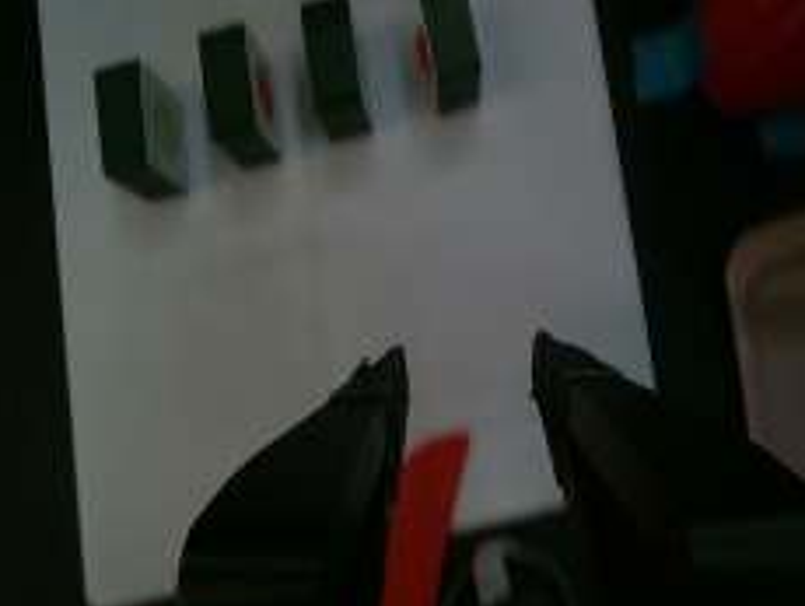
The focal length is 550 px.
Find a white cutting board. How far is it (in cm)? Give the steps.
Position in the image: (201, 327)
Endpoints: (61, 234), (622, 190)
Apparent span = sqrt((622 - 61)^2 + (234 - 190)^2) = 563 px
Real span ≈ 26.7 cm
Distance = focal length * real span / apparent span = 550 * 26.7 / 563 = 26.1 cm
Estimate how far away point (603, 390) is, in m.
0.108
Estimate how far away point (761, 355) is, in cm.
24.7
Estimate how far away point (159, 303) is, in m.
0.255
